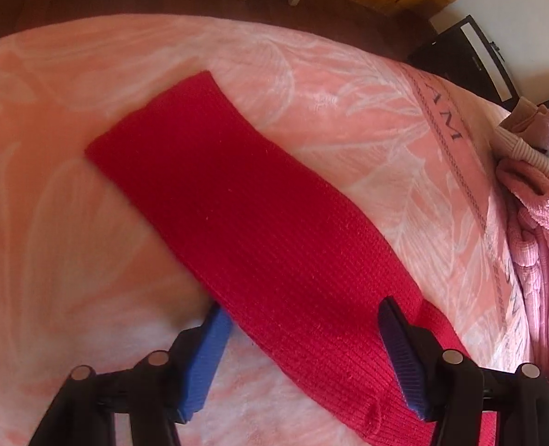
[INFO] the outstretched sleeve located at [258, 227] depth from viewpoint: 0.13 metres
[INFO] range the outstretched sleeve located at [258, 227] to the spot at [400, 57]: 1.49 metres
[INFO] depth reading for the spot at [490, 152]: 0.34 metres
[INFO] farther from lens, the spot at [326, 397] or the spot at [143, 323]: the spot at [326, 397]
[INFO] est. distance the spot at [206, 90] to the spot at [143, 323]: 0.12 metres
